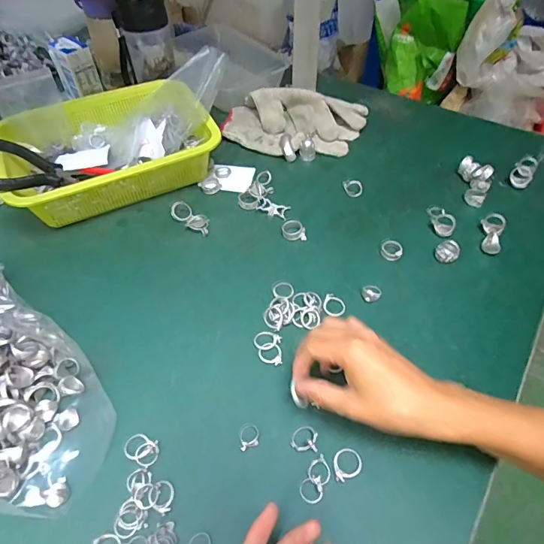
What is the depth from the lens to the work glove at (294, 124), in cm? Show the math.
Edge pixels: (231, 109), (356, 139)
Physical span across the line of sight ≈ 19.9 cm
Apparent span = sqrt((356 - 231)^2 + (139 - 109)^2) = 129 px
Focal length ≈ 420 px
Depth = focal length * physical span / apparent span = 420 * 19.9 / 129 = 64.8 cm
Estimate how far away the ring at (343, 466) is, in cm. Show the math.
Edge pixels: (344, 448), (344, 482)
Physical span across the line of sight ≈ 2.9 cm
Apparent span = 482 - 448 = 34 px
Depth = focal length * physical span / apparent span = 420 * 2.9 / 34 = 35.8 cm
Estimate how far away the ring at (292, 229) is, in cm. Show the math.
Edge pixels: (281, 230), (305, 230)
Physical span across the line of sight ≈ 3.1 cm
Apparent span = 305 - 281 = 24 px
Depth = focal length * physical span / apparent span = 420 * 3.1 / 24 = 54.2 cm
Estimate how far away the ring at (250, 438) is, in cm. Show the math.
Edge pixels: (246, 424), (246, 451)
Physical span across the line of sight ≈ 2.3 cm
Apparent span = 451 - 424 = 27 px
Depth = focal length * physical span / apparent span = 420 * 2.3 / 27 = 35.8 cm
